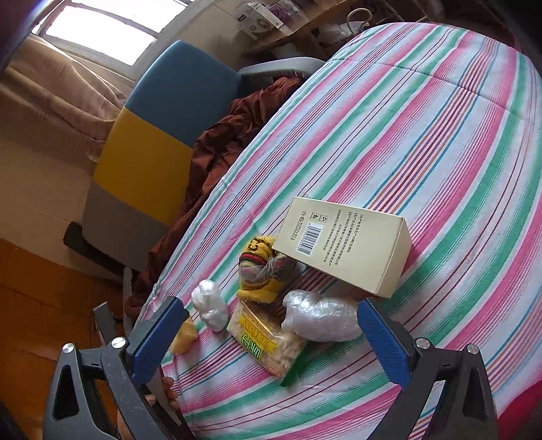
> Between the spot at (194, 235) and the snack packet at (267, 341), how far is it?
11.0 in
> Locate a cream box and estimate the distance from the camera (inches).
(345, 243), 5.1 in
